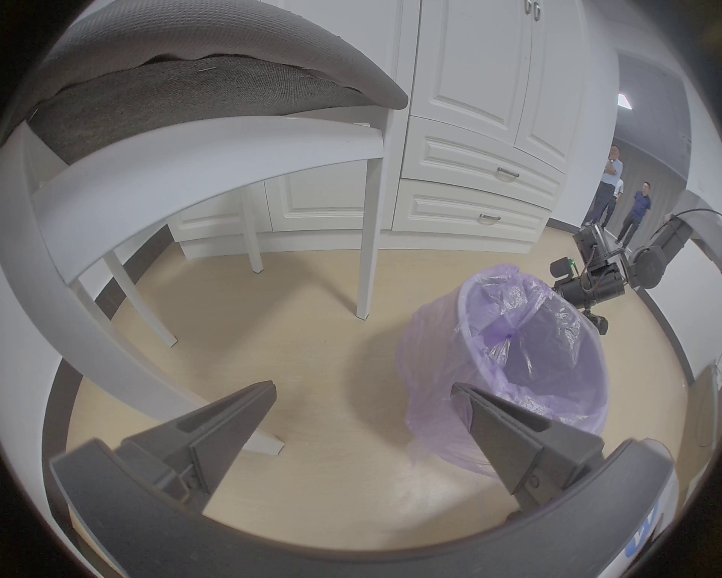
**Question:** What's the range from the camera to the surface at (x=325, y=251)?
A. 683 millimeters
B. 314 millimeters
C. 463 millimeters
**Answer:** A

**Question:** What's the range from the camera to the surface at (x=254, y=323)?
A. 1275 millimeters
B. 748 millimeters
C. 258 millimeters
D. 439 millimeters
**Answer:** D

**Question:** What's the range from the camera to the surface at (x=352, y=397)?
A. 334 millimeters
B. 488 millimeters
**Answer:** A

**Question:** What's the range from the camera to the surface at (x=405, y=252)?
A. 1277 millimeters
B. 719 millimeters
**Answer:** B

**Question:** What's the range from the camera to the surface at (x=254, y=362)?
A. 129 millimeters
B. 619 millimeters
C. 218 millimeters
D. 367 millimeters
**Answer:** D

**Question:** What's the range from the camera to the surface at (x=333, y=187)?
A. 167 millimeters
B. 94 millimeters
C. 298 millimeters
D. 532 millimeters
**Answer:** D

